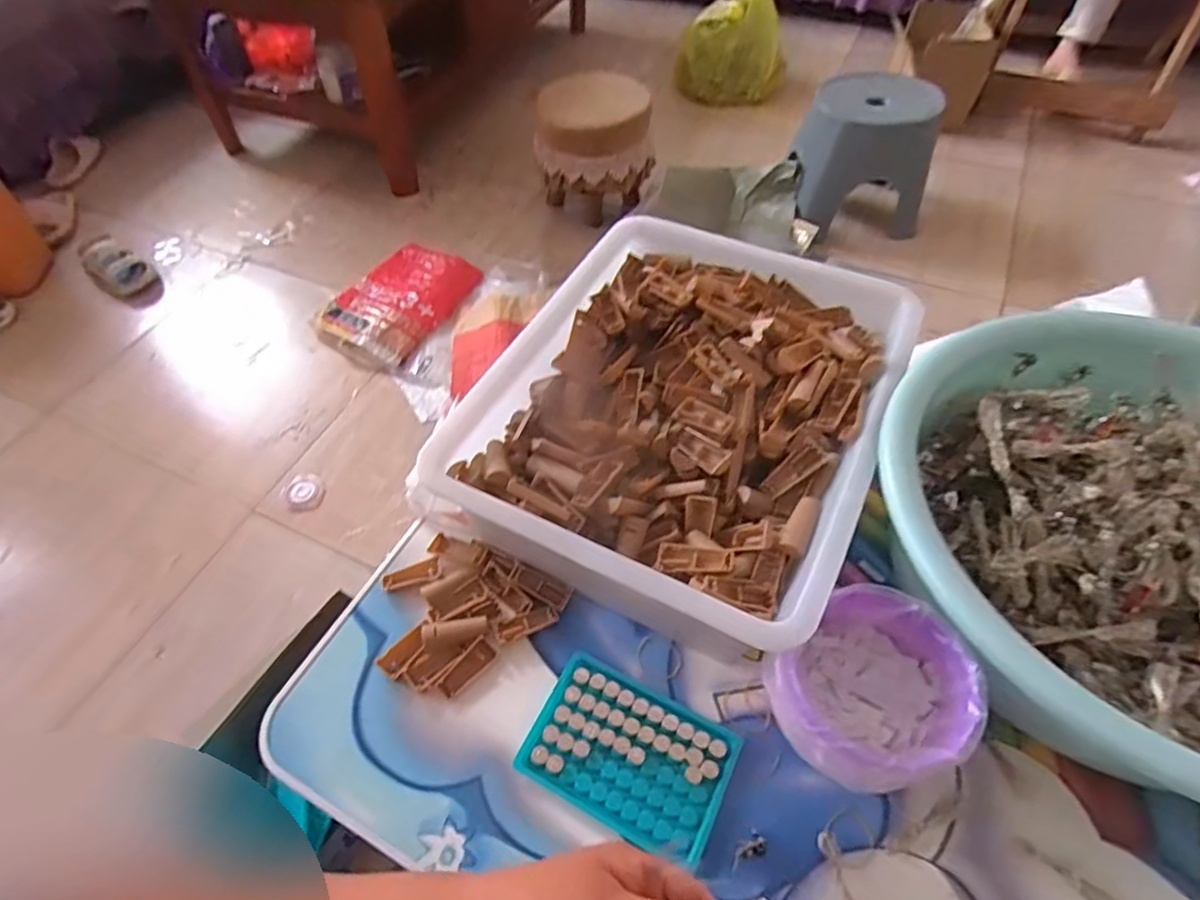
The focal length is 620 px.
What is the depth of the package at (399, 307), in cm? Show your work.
Opposite edges: (345, 354), (451, 254)
Real size: about 34.7 cm
Apparent size = sqrt((451 - 345)^2 + (354 - 254)^2) = 146 px
Distance from the camera = focal length * real size / apparent size = 620 * 34.7 / 146 = 147.4 cm
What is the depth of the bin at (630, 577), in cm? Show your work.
Opposite edges: (424, 442), (833, 594)
Real size: about 37.3 cm
Apparent size = sqrt((833 - 424)^2 + (594 - 442)^2) = 436 px
Distance from the camera = focal length * real size / apparent size = 620 * 37.3 / 436 = 53.0 cm
